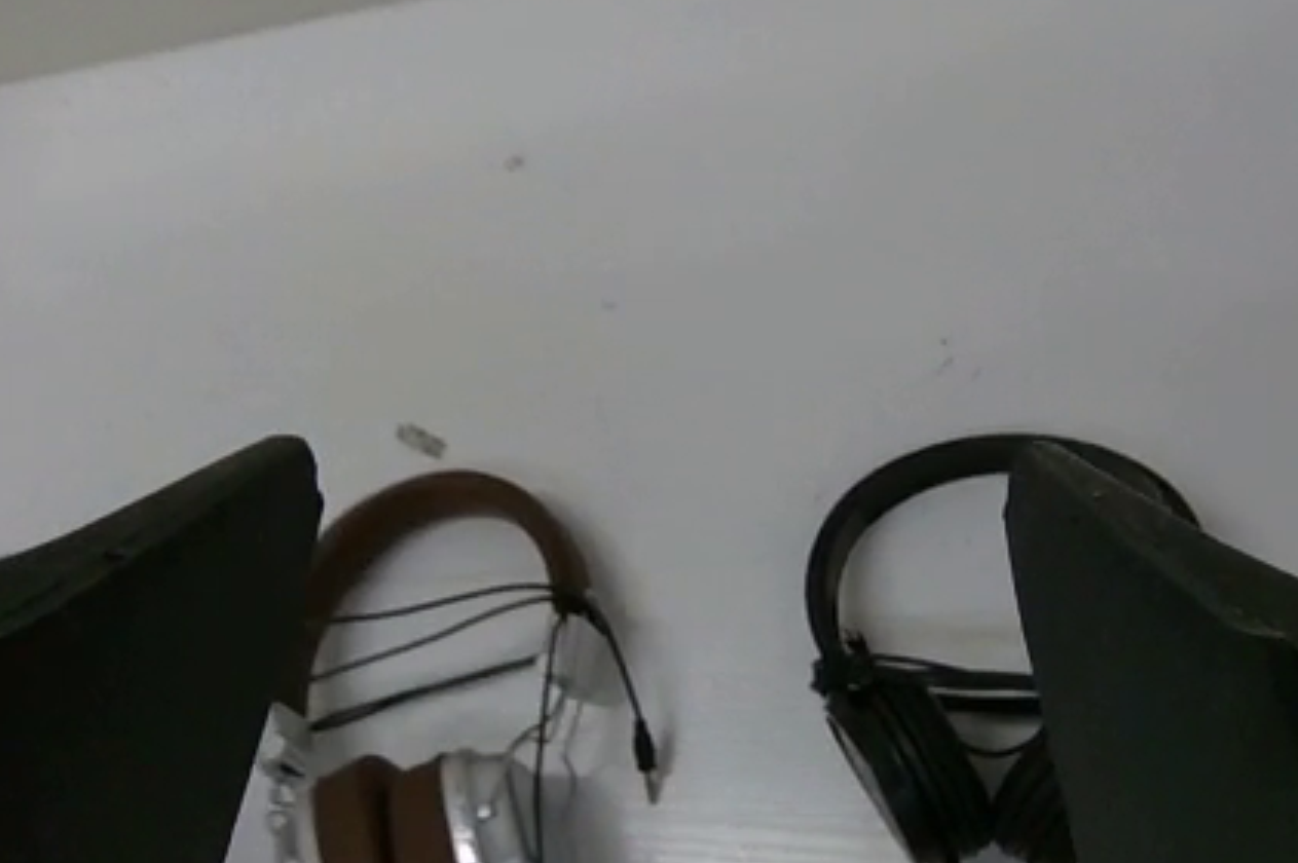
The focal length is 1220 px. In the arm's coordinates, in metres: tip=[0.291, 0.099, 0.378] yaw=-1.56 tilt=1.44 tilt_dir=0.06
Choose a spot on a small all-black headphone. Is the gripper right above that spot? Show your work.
Small all-black headphone: pixel (892, 704)
Going straight down, the gripper lands at: (999, 851)
Offset right in the picture ≈ -0.029 m
Offset up in the picture ≈ 0.045 m
Picture right, in the arm's axes = (cos(yaw), sin(yaw)) = (cos(-1.56), sin(-1.56)) = (0.011, -1.000)
Picture up, in the arm's axes = (-sin(yaw), cos(yaw)) = (1.000, 0.011)
Move = offset right × picture right + offset up × picture up = -0.029 × (0.011, -1.000) + 0.045 × (1.000, 0.011) = (0.045, 0.029) m
Goal = tip + move = (0.291, 0.099) + (0.045, 0.029) = (0.336, 0.128) m
Length of the move = √(0.045² + 0.029²) = 0.054 m
Lined up (within 0.02 m)? 0.054 ≥ 0.02, so no
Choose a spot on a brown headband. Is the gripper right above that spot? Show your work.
Brown headband: pixel (439, 497)
Going straight down, the gripper lands at: (999, 851)
Offset right in the picture ≈ -0.239 m
Offset up in the picture ≈ 0.163 m
Picture right, in the arm's axes = (cos(yaw), sin(yaw)) = (cos(-1.56), sin(-1.56)) = (0.011, -1.000)
Picture up, in the arm's axes = (-sin(yaw), cos(yaw)) = (1.000, 0.011)
Move = offset right × picture right + offset up × picture up = -0.239 × (0.011, -1.000) + 0.163 × (1.000, 0.011) = (0.160, 0.241) m
Goal = tip + move = (0.291, 0.099) + (0.160, 0.241) = (0.451, 0.340) m
Length of the move = √(0.160² + 0.241²) = 0.289 m
Lined up (within 0.02 m)? 0.289 ≥ 0.02, so no
